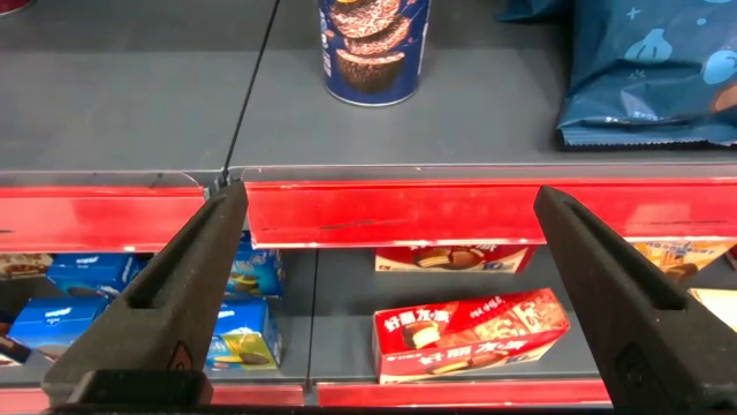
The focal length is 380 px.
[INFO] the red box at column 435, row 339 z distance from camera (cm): 46.5
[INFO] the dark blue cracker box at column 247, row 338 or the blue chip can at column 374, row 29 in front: blue chip can
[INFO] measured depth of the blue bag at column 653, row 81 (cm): 18.7
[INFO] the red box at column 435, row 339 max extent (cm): 24.4
